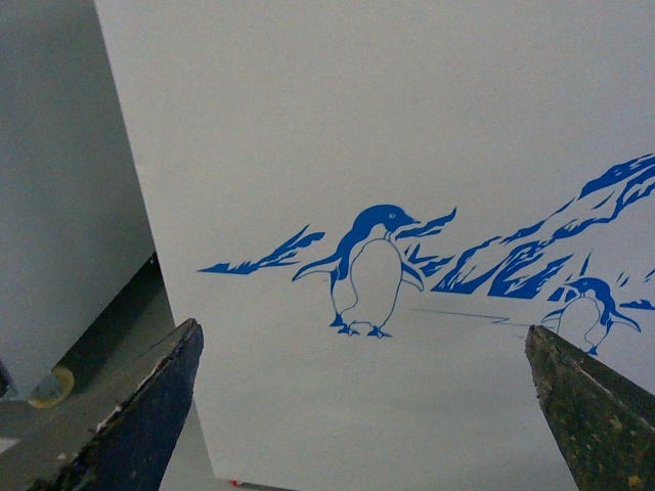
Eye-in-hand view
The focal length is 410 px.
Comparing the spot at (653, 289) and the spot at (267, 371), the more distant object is the spot at (267, 371).
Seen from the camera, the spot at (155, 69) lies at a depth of 25.8 cm.
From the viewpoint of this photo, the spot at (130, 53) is 25.5 cm away.
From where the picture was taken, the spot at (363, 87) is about 24.8 cm away.
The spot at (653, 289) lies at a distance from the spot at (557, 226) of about 9.4 cm.
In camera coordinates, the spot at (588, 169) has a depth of 26.0 cm.
